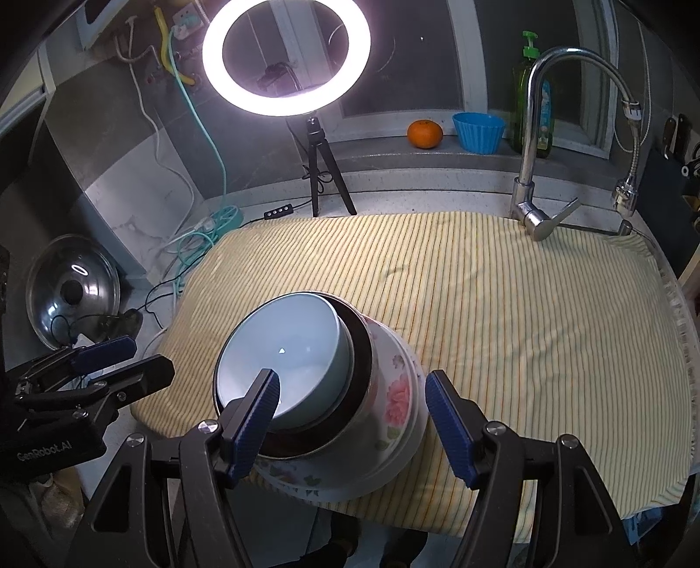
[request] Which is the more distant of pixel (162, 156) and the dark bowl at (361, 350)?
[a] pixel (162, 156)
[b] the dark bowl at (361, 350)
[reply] a
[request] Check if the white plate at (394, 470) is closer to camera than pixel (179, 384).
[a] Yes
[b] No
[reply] a
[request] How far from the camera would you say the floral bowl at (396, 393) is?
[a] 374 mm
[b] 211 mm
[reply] b
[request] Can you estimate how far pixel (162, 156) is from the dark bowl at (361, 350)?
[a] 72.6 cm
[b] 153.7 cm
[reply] a
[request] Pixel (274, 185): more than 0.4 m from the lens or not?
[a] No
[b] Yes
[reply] b
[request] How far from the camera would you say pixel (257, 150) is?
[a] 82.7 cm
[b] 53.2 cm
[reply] b
